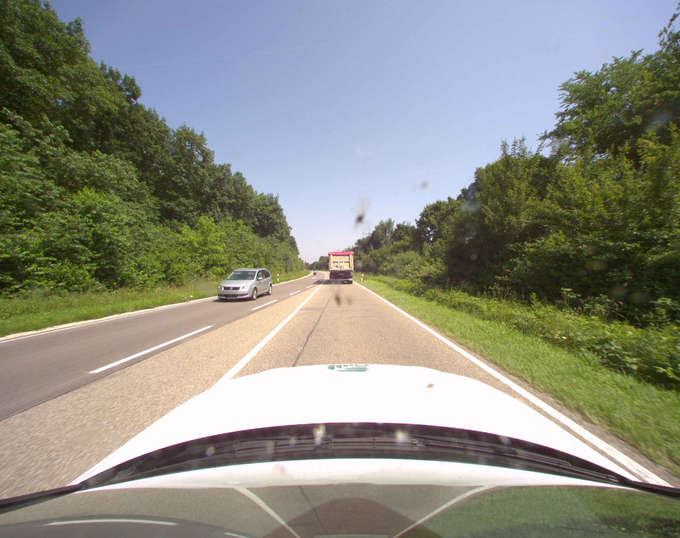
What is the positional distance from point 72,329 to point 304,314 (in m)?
6.38

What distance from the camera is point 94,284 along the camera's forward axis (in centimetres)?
1169

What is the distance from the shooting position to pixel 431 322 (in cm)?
720

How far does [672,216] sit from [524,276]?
3946mm

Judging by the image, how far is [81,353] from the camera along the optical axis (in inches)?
193

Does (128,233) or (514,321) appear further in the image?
(128,233)

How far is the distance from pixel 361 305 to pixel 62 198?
50.9 feet

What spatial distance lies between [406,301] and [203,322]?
25.8 feet

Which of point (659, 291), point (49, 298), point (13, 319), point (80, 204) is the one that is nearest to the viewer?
point (659, 291)

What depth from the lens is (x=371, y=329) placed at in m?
6.54

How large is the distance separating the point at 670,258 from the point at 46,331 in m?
16.2

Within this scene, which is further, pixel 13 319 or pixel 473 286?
pixel 473 286

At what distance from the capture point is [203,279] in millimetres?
21484

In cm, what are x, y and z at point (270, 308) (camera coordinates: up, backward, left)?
(-164, -1025, 299)

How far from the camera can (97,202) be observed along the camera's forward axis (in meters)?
12.4

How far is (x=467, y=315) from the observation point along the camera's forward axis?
8624mm

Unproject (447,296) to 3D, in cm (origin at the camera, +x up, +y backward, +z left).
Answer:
(-128, -1158, -469)

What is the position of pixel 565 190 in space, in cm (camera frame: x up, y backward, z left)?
(316, -1065, -924)

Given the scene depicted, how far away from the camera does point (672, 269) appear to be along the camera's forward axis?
20.5ft

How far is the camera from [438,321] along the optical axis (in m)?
7.11

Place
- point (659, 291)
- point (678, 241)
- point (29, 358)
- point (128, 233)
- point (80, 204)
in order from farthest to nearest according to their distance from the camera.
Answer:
point (128, 233), point (80, 204), point (678, 241), point (659, 291), point (29, 358)

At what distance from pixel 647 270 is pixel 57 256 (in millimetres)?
21088

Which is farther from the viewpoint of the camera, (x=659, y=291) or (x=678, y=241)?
(x=678, y=241)
